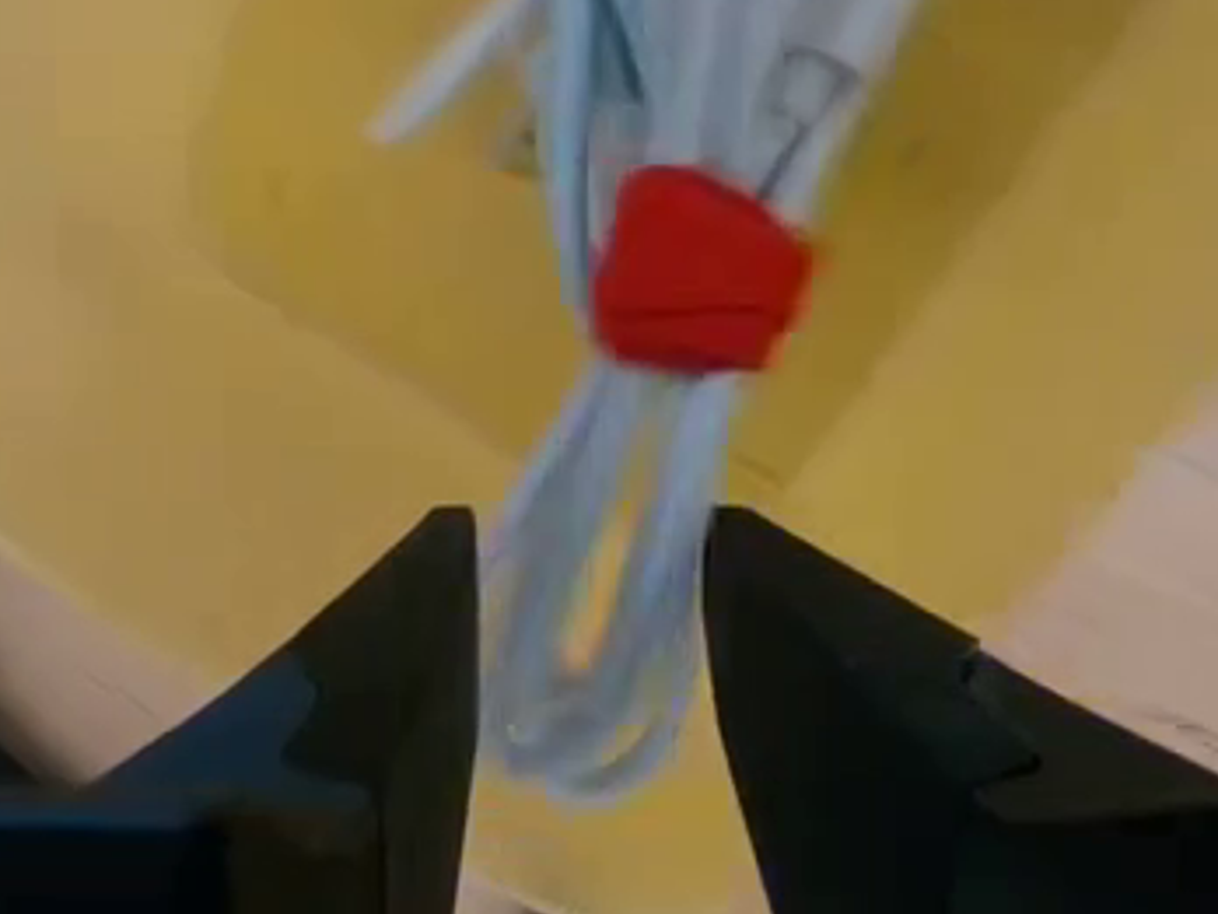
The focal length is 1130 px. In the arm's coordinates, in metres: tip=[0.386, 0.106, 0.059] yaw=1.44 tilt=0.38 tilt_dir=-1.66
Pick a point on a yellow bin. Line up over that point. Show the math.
Yellow bin: pixel (50, 243)
Where the gripper would land: (601, 547)
Gap right in the picture ≈ -0.115 m
Gap up in the picture ≈ 0.003 m
Picture right, in the arm's axes = (cos(yaw), sin(yaw)) = (cos(1.44), sin(1.44)) = (0.130, 0.991)
Picture up, in the arm's axes = (-sin(yaw), cos(yaw)) = (-0.991, 0.130)
Move = gap right · picture right + gap up · picture up = -0.115 · (0.130, 0.991) + 0.003 · (-0.991, 0.130) = (-0.018, -0.114) m
New position = tip + move = (0.386, 0.106) + (-0.018, -0.114) = (0.368, -0.008) m
Length of the move = √((-0.018)² + (-0.114)²) = 0.115 m
Lined up already (within 0.02 m)? 0.115 ≥ 0.02, so no
